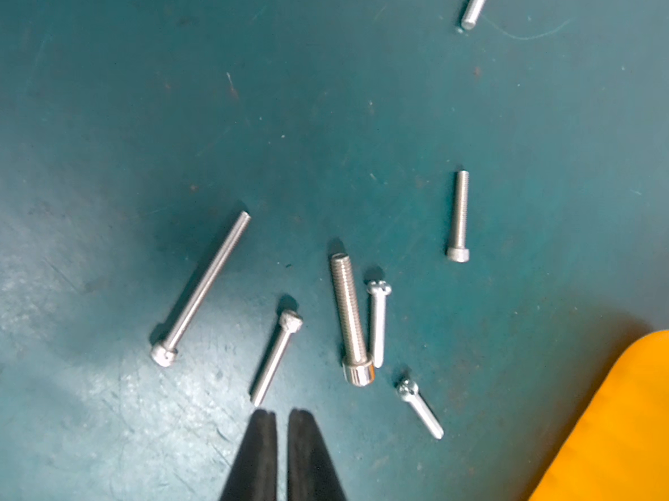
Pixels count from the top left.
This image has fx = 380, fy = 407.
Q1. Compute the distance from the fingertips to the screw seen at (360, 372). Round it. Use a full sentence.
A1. Distance from the claw tips to the screw seen at (360, 372) is estimated at 0.06 meters.

